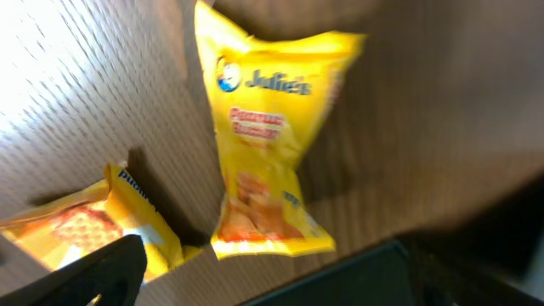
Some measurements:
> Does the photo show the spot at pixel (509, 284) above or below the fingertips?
Below
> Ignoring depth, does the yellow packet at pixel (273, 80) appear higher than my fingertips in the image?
Yes
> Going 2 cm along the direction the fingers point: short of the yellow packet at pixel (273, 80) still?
Yes
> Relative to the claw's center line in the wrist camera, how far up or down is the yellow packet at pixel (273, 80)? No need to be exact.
5 cm up
